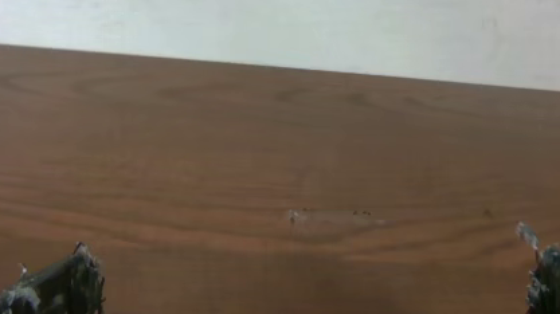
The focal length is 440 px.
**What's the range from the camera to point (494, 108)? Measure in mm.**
551 mm

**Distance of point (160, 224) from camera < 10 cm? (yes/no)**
no

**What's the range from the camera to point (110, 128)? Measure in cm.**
45.3 cm

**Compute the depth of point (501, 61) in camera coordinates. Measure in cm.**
59.2 cm

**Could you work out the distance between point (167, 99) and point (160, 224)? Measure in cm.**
20.7 cm

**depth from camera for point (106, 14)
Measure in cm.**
57.7 cm

